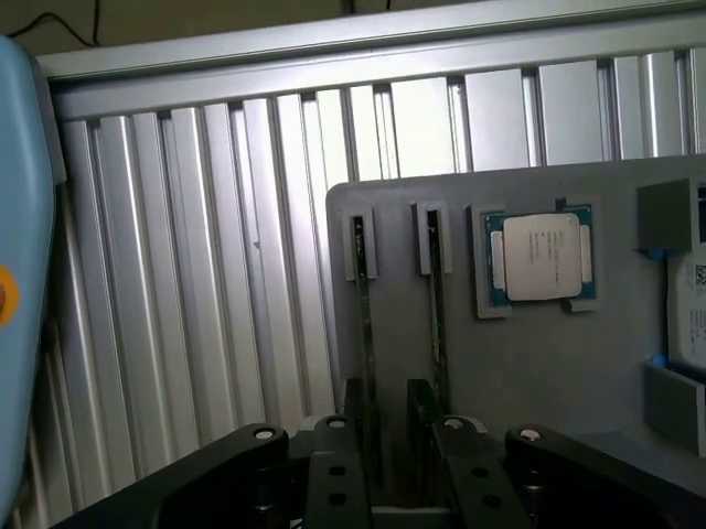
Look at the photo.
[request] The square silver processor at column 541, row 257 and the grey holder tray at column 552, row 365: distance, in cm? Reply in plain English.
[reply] Straight-line distance, the square silver processor at column 541, row 257 to the grey holder tray at column 552, row 365: 6.1cm.
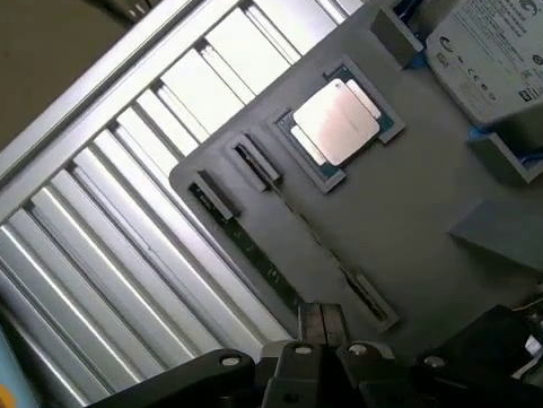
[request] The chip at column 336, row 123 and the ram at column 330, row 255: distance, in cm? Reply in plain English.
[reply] Straight-line distance, the chip at column 336, row 123 to the ram at column 330, row 255: 8.3cm.
